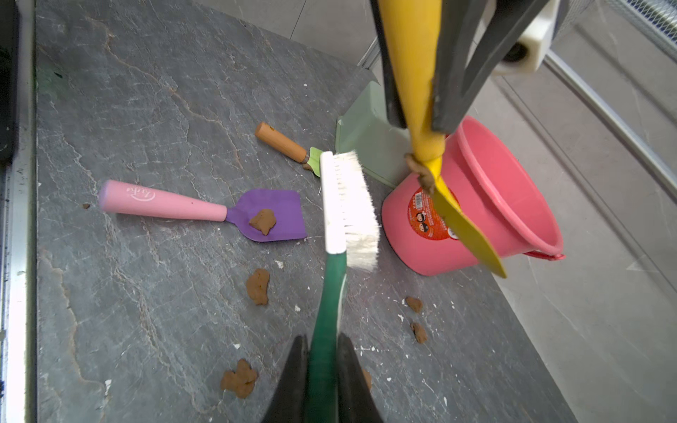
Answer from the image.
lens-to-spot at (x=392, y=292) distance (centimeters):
36
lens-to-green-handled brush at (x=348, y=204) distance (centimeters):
13
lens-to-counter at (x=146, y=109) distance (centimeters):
28
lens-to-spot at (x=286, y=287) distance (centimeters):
28
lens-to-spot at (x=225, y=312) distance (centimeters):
23
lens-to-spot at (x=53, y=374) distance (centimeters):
16
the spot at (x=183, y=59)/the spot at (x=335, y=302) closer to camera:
spot at (x=335, y=302)
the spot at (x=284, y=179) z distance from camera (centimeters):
35
